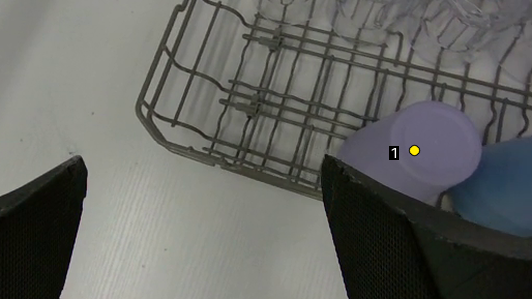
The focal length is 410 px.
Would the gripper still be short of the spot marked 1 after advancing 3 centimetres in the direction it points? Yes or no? Yes
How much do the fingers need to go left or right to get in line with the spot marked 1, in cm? 14.5 centimetres right
